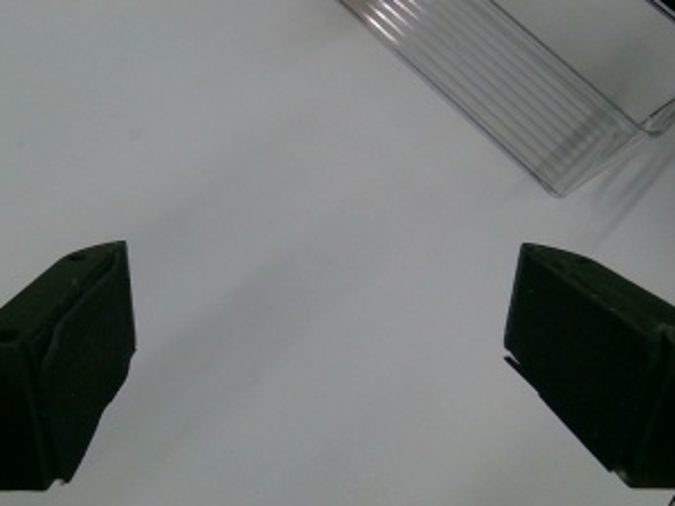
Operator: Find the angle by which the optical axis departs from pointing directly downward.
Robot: 27°
